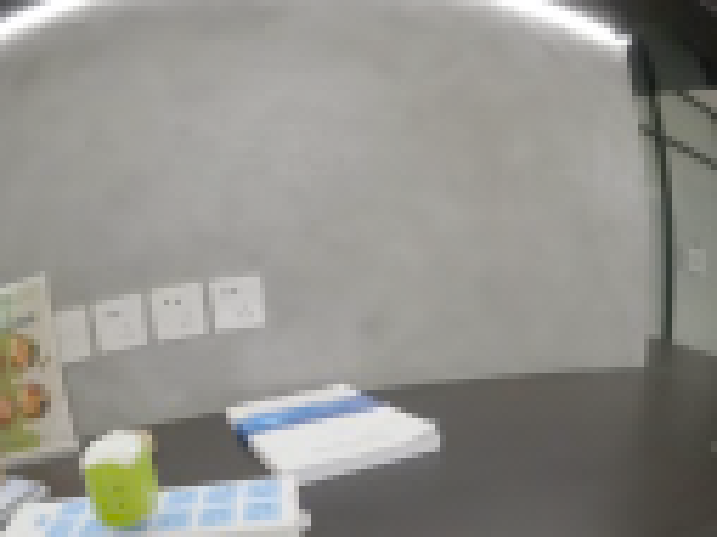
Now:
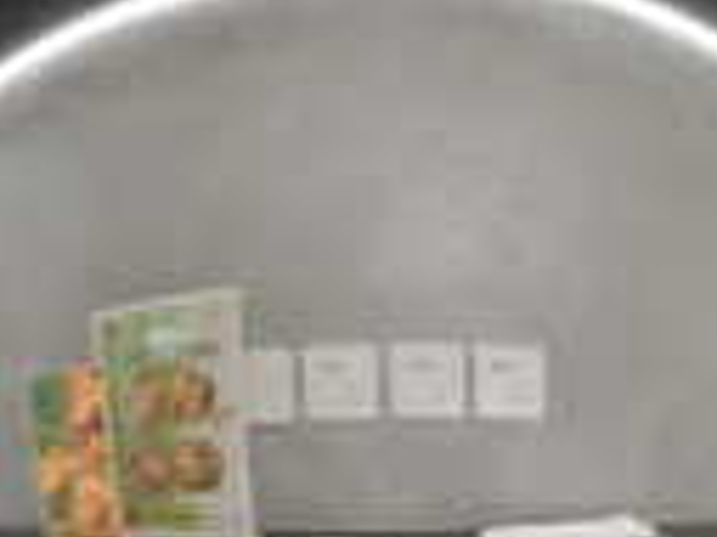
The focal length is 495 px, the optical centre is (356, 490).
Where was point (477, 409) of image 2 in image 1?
[216, 326]
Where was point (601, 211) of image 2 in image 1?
[307, 165]
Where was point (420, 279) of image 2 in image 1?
[167, 241]
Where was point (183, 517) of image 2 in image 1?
[29, 441]
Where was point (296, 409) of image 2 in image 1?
[92, 348]
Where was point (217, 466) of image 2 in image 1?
[45, 398]
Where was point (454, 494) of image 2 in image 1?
[209, 387]
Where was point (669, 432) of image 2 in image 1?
[372, 319]
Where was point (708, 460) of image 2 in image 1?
[414, 336]
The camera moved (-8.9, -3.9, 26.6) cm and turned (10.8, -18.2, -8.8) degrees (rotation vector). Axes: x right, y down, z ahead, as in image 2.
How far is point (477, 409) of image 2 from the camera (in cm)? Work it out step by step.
In image 1: (216, 326)
Lens distortion: too large to triangulate
Depth ≈ 58.0 cm
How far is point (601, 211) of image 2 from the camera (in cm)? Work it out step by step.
In image 1: (307, 165)
Lens distortion: too large to triangulate
Depth ≈ 50.7 cm
